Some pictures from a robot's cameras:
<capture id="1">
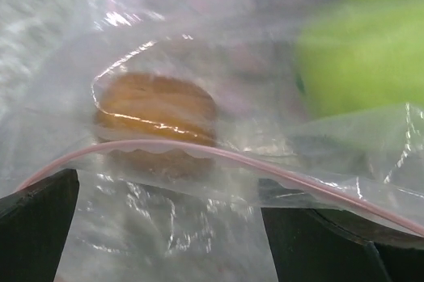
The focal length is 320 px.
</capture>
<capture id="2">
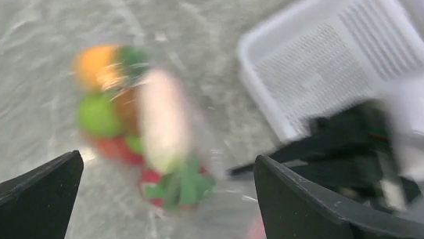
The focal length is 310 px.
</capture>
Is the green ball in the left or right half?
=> Left.
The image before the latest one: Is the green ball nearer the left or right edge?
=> Right.
